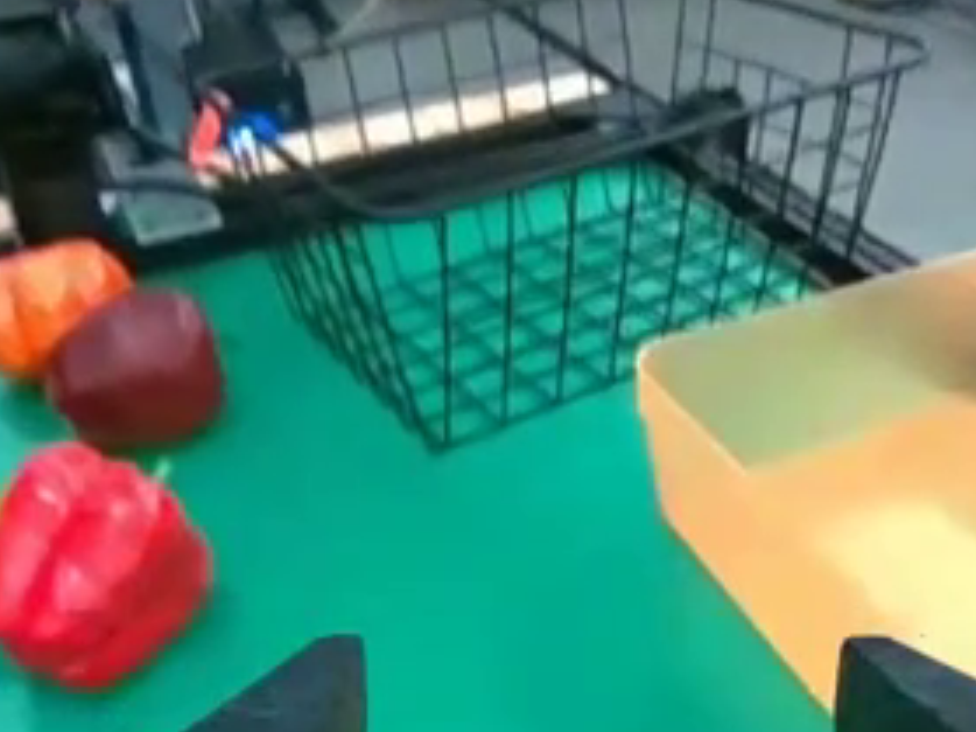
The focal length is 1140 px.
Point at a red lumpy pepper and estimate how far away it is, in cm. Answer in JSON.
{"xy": [82, 565], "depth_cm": 37.5}
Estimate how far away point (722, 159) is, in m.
0.69
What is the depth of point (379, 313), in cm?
59.6
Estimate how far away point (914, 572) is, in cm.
40.9
